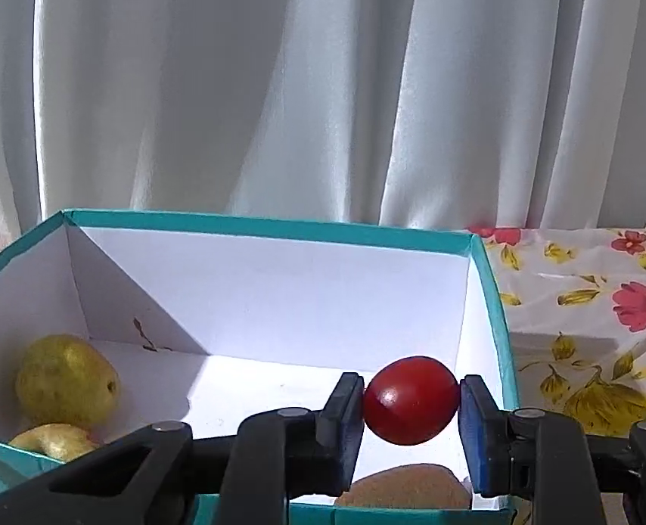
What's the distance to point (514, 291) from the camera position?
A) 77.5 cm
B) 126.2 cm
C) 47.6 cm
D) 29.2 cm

C) 47.6 cm

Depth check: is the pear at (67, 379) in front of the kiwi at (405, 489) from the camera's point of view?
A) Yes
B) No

B) No

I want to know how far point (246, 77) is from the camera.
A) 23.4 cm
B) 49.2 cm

B) 49.2 cm

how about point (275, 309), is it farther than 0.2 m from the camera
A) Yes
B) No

A) Yes

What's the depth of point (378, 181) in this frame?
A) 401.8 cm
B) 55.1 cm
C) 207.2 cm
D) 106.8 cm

B) 55.1 cm

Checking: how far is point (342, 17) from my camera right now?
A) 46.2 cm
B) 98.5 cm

A) 46.2 cm

